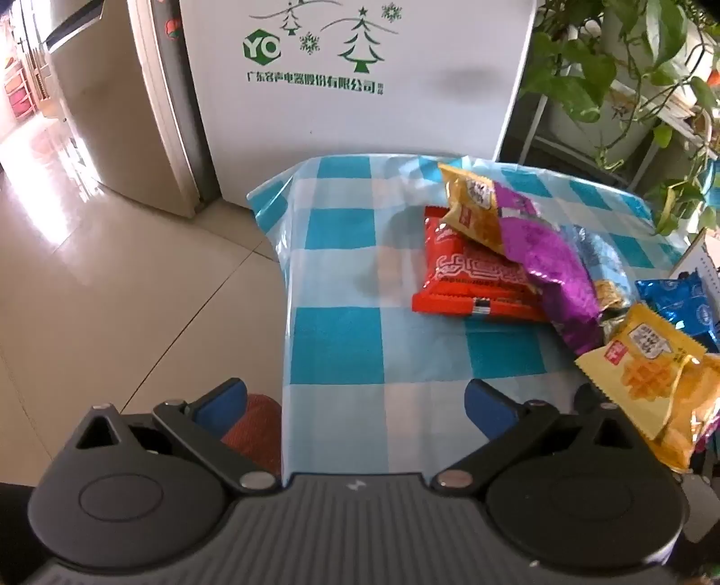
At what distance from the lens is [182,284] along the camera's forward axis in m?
0.59

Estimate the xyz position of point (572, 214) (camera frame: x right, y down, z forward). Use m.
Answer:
(0.246, -0.101, 0.316)

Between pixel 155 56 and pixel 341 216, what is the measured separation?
0.49m

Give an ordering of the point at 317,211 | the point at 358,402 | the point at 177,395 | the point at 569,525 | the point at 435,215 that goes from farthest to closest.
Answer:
the point at 177,395
the point at 317,211
the point at 435,215
the point at 358,402
the point at 569,525

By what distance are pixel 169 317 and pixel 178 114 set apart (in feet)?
1.29

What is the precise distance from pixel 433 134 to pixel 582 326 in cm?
30.2

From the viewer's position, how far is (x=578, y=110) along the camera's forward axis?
22.4 cm

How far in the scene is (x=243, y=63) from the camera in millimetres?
388

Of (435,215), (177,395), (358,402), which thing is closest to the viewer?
(358,402)

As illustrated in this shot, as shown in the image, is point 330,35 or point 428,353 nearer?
point 428,353

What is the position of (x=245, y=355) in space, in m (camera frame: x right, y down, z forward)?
(-0.180, 0.085, 0.519)

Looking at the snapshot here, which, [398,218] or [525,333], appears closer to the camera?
[525,333]

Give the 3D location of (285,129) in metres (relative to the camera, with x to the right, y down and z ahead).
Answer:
(-0.111, -0.269, 0.464)

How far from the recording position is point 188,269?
0.61 meters

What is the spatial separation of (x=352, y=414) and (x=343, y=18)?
16.14 inches

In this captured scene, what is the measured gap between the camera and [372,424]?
0.587 ft

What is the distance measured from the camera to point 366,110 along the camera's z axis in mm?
383

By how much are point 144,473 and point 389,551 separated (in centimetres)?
5.1

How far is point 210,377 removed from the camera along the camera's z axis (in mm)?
494

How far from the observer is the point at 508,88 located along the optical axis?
28.3 centimetres

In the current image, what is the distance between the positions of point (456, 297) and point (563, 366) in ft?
0.31

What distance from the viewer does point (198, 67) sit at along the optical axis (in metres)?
0.42

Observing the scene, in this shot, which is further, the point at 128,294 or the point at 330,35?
the point at 128,294
